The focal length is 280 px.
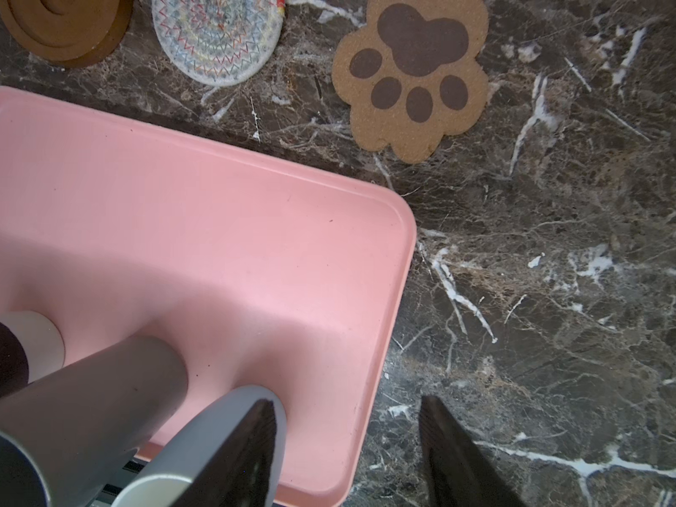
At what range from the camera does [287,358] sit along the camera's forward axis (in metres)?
0.249

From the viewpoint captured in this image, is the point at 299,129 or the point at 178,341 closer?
the point at 299,129

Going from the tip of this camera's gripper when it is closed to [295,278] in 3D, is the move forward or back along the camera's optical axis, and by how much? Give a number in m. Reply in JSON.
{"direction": "forward", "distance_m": 0.146}

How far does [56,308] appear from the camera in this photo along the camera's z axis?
0.269m

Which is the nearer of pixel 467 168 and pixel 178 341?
pixel 467 168

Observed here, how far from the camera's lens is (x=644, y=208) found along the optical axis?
0.209 m

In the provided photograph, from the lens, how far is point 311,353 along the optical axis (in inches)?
9.70

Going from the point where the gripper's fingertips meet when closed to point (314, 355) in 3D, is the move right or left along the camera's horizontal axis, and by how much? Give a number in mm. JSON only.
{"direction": "left", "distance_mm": 23}

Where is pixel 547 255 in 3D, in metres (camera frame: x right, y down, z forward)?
(0.167, 0.002, 0.220)

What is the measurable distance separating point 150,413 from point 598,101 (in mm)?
401

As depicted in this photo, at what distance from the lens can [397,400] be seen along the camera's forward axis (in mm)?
245

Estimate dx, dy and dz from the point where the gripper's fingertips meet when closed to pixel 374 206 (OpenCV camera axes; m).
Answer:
(0.026, -0.085, 0.131)

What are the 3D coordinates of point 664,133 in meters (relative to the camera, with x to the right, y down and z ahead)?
(0.244, -0.083, 0.202)

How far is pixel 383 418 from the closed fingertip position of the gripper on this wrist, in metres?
0.179

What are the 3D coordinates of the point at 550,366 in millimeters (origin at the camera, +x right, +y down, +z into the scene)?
(176, 86, 229)

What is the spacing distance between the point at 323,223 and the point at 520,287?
0.166 m

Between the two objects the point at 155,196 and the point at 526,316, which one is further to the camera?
the point at 155,196

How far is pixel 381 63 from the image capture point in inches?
8.39

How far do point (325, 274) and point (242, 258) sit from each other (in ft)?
0.236

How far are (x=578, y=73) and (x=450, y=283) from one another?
0.174m

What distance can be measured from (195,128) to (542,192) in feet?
0.931

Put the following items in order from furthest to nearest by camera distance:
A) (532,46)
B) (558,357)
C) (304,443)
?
(304,443)
(558,357)
(532,46)

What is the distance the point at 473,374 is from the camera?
236 mm

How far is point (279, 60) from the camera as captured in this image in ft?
0.745

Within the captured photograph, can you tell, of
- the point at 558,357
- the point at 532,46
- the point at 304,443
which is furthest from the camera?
the point at 304,443

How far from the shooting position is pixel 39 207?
0.851 feet

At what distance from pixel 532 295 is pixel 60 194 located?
40.8 centimetres
